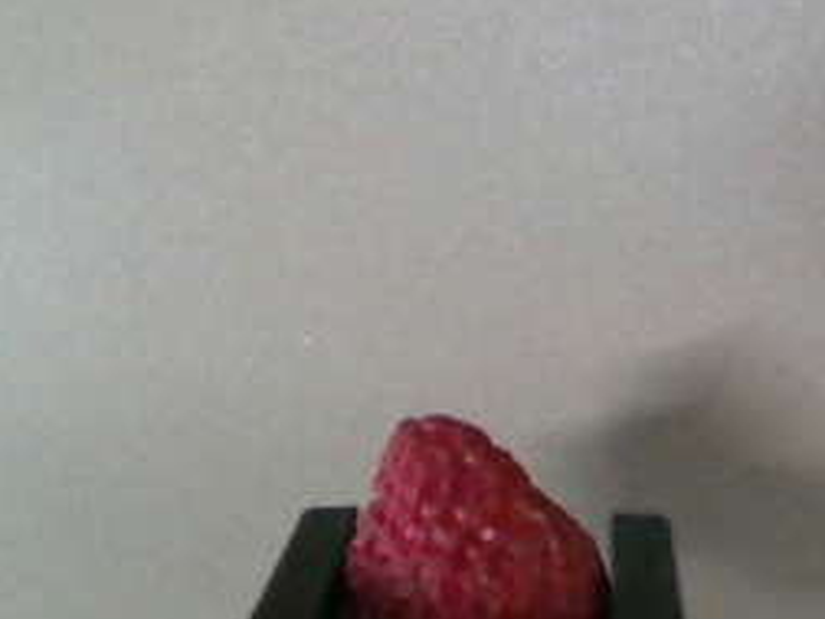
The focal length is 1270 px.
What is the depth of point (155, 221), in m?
0.217
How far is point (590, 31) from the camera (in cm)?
18.2
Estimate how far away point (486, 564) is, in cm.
13.0
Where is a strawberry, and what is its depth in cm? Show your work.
Pixel: (476, 578)
Edges: (348, 605), (604, 605)
Apparent span = 604 - 348 = 256 px
True span ≈ 2.7 cm
Depth = focal length × true span / apparent span = 1270 × 2.7 / 256 = 13.4 cm
